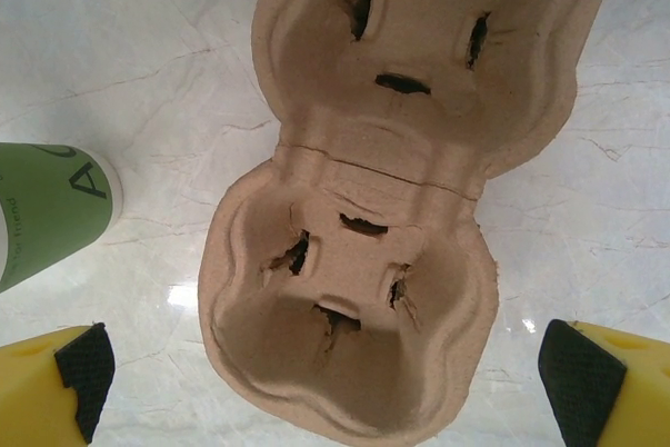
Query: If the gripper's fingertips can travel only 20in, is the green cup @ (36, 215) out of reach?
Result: nope
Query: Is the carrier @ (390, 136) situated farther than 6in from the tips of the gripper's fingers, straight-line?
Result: nope
